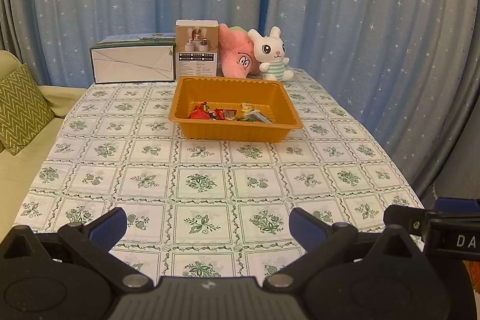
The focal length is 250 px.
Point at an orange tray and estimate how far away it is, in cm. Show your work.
Pixel: (235, 136)
Edge pixels: (171, 106), (296, 112)
Size in the image = sqrt((296 - 171)^2 + (112 - 106)^2) = 125 px
True size: about 27.4 cm
Depth = focal length * true size / size in the image = 250 * 27.4 / 125 = 54.8 cm
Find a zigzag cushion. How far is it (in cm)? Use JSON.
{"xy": [9, 109], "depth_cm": 92.9}
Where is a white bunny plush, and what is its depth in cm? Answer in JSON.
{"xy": [273, 54], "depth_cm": 72.6}
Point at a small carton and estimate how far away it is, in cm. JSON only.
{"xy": [196, 48], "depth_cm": 73.1}
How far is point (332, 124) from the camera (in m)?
0.614
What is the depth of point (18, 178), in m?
0.838
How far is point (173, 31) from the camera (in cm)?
102.2
